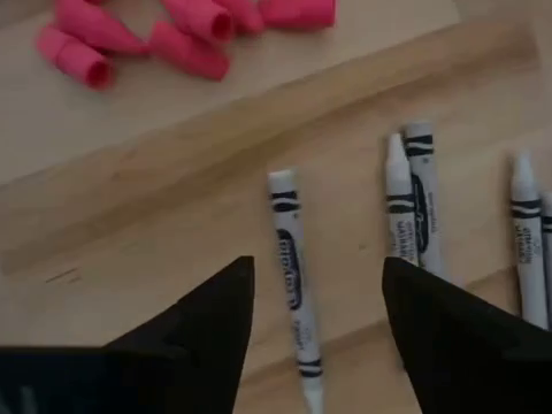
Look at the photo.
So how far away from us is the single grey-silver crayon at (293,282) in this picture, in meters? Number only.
0.131
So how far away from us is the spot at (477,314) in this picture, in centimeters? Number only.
6.8
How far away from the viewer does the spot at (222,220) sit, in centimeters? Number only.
12.8
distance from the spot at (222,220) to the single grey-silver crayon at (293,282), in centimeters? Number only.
3.3
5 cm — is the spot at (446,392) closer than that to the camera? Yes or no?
No
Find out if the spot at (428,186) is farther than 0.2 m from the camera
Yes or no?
No
